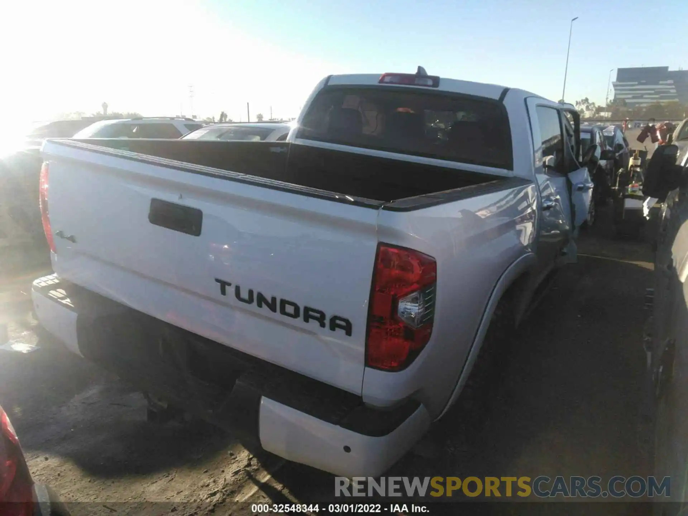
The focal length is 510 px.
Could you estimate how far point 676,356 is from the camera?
6.91 feet

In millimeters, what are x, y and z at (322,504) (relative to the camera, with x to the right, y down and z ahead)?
(-110, 1274, 2623)

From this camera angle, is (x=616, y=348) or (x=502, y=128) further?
(x=616, y=348)

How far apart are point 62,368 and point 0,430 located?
102 inches

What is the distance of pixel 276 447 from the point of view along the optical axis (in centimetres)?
205

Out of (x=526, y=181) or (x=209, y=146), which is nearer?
(x=526, y=181)

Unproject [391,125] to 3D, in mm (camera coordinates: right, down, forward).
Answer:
(362, -1009, 3873)

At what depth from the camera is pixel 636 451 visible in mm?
3158

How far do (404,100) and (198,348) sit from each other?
2.48 metres

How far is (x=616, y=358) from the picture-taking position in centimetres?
443

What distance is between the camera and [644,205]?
7.60m

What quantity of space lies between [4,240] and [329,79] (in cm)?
474

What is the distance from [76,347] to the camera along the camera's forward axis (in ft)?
9.05

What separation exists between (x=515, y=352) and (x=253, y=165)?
98.0 inches

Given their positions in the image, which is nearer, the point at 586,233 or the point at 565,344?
the point at 565,344

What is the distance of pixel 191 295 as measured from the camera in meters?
2.36

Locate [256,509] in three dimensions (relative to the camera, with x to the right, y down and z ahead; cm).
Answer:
(-44, 127, 256)

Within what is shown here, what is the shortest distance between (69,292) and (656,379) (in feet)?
10.6

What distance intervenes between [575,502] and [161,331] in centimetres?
239

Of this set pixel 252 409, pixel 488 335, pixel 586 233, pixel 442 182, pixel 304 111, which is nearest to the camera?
pixel 252 409

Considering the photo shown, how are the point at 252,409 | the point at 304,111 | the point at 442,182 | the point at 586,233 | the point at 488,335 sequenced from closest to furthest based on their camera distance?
the point at 252,409, the point at 488,335, the point at 442,182, the point at 304,111, the point at 586,233

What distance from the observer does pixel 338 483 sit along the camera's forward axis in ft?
8.95

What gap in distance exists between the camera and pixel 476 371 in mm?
2736
